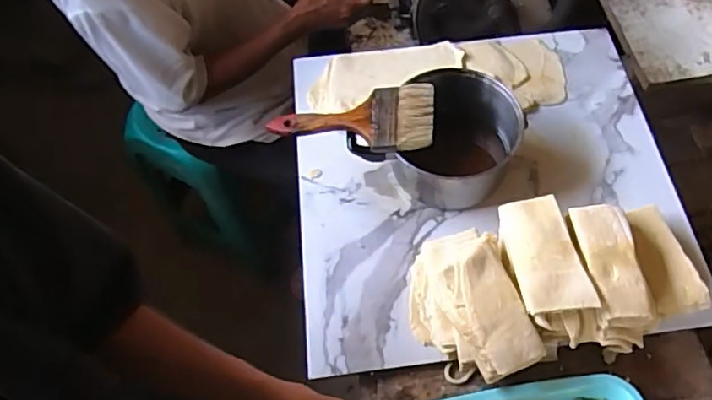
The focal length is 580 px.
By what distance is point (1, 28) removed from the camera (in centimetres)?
189.4

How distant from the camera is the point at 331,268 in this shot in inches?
28.09

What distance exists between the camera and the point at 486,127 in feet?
2.63

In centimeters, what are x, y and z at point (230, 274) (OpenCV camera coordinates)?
(-31.5, 19.3, 150.6)

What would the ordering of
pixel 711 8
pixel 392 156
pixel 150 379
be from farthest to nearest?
pixel 711 8
pixel 392 156
pixel 150 379

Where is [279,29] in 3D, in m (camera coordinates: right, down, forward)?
(-0.118, -0.272, 0.950)

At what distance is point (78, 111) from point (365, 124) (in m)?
1.57

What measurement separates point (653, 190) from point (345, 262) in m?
0.41

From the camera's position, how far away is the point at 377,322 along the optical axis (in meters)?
0.67

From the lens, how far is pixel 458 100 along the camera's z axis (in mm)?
769

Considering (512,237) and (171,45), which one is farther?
(171,45)

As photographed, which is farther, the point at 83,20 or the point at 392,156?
the point at 83,20

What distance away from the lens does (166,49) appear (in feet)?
2.89

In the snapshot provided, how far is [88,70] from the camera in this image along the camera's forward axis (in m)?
1.91

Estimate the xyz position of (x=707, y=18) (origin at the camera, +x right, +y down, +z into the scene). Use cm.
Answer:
(73.3, -37.8, 115.2)

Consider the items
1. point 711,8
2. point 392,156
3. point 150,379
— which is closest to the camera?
point 150,379

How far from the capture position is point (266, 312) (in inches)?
59.36

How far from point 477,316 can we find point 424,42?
49.2cm

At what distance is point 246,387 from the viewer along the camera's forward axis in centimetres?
47.4

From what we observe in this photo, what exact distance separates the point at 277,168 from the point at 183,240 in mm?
470

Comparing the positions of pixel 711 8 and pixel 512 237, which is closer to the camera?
pixel 512 237

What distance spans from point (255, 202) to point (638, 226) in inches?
32.42

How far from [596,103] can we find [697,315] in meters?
0.33
